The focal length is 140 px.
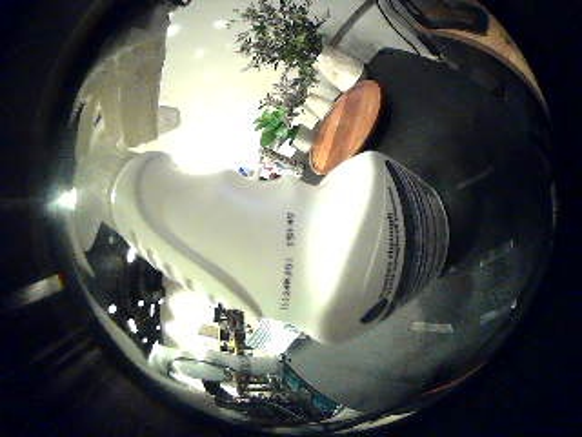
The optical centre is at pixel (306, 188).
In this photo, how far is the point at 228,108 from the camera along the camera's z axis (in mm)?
646

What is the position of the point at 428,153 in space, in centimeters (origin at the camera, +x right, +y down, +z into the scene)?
(15.7, -4.1, 14.3)

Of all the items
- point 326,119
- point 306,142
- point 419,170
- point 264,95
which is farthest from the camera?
point 264,95

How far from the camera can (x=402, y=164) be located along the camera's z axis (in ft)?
0.582

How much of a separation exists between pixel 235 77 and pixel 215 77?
122 mm

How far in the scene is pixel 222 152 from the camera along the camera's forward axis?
0.913 metres

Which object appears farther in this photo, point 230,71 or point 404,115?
point 230,71

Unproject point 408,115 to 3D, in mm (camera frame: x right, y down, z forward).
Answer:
(168, -118, 187)

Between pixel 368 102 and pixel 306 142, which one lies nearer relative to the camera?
pixel 368 102

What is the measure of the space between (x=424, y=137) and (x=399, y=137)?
0.154 ft

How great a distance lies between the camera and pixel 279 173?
1.690 feet

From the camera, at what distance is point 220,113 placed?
0.668 m

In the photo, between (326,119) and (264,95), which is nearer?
(326,119)

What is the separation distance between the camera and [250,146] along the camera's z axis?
879mm

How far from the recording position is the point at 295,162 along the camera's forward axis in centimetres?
54.0

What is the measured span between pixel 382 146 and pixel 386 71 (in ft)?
0.816

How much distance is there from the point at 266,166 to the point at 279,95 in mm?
254

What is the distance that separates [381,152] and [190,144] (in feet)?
4.120

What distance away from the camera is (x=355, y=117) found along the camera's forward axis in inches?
10.71

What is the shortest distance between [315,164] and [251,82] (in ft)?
1.862

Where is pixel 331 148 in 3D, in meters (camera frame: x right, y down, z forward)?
(0.053, -0.088, 0.327)

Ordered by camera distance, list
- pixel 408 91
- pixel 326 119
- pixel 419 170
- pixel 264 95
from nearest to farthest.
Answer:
pixel 419 170 < pixel 408 91 < pixel 326 119 < pixel 264 95

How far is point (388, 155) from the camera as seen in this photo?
0.678ft
